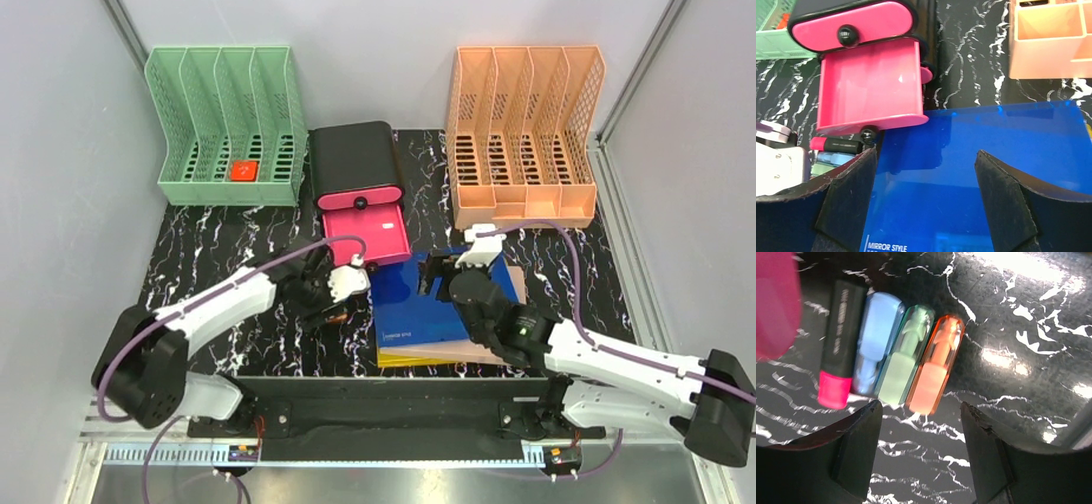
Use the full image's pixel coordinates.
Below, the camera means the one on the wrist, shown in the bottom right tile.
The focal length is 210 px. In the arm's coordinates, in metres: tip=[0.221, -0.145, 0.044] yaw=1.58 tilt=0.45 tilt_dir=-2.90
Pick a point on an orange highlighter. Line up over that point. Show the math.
Orange highlighter: at (937, 365)
Going straight down, the gripper lands at: (925, 393)
Gap right in the picture ≈ 0.009 m
Gap up in the picture ≈ 0.025 m
Picture right, in the arm's axes = (cos(yaw), sin(yaw)) = (cos(1.58), sin(1.58)) = (-0.009, 1.000)
Picture up, in the arm's axes = (-sin(yaw), cos(yaw)) = (-1.000, -0.009)
Move = gap right × picture right + gap up × picture up = 0.009 × (-0.009, 1.000) + 0.025 × (-1.000, -0.009) = (-0.025, 0.009) m
Target = tip + move = (0.221, -0.145) + (-0.025, 0.009) = (0.196, -0.136) m
Distance to move = √((-0.025)² + 0.009²) = 0.027 m
Lined up already (within 0.02 m)? 0.027 ≥ 0.02, so no
